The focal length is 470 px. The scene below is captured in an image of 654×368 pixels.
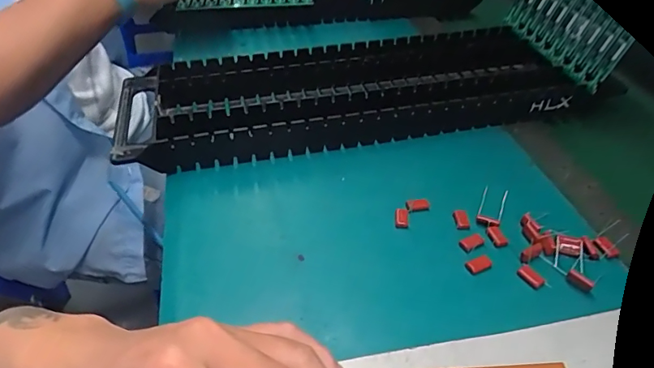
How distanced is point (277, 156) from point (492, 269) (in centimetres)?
19.6

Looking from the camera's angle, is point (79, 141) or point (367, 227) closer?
point (367, 227)

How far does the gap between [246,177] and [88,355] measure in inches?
7.69

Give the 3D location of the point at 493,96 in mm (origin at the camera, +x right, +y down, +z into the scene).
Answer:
(148, -78, 421)

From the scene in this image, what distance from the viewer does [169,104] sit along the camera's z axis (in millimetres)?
452

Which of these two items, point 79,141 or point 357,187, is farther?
point 79,141

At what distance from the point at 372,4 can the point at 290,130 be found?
0.307m

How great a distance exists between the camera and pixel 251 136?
388 millimetres

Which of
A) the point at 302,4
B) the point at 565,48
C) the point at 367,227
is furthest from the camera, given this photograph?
the point at 302,4

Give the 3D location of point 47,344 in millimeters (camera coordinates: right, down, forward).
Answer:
(-142, 81, 240)

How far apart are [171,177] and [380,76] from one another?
23.6cm

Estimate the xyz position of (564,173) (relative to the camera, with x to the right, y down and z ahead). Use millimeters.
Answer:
(199, -9, 396)

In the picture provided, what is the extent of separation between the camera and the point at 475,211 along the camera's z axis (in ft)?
1.141

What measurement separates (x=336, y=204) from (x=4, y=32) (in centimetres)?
32.3

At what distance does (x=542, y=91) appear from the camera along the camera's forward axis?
16.99 inches

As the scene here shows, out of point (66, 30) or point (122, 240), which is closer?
point (66, 30)

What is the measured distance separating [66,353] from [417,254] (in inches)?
8.51

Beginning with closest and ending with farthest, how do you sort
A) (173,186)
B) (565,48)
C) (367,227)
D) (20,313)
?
1. (20,313)
2. (367,227)
3. (173,186)
4. (565,48)

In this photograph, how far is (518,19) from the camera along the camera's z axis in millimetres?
538

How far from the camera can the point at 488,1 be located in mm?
683

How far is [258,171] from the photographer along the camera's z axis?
1.308 feet

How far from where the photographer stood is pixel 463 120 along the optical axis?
16.92 inches

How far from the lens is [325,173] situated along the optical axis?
0.394 metres
